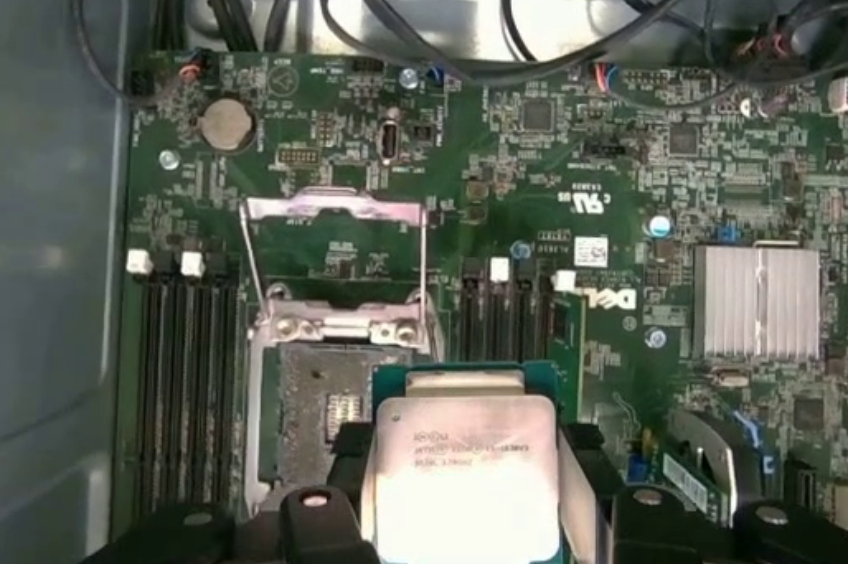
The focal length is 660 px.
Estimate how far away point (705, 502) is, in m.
0.193
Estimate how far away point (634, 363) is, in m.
0.256
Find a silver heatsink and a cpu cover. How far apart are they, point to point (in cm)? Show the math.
Silver heatsink: pixel (758, 304), depth ≈ 24.6 cm
Cpu cover: pixel (337, 202), depth ≈ 25.6 cm
Offset in the image plane ≈ 16.4 cm
Depth offset = 25.6 - 24.6 = 1.0 cm
Distance = sqrt(offset in the image plane^2 + depth offset^2) = sqrt(16.4^2 + 1.0^2) = 16.4 cm
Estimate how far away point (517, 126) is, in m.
0.260
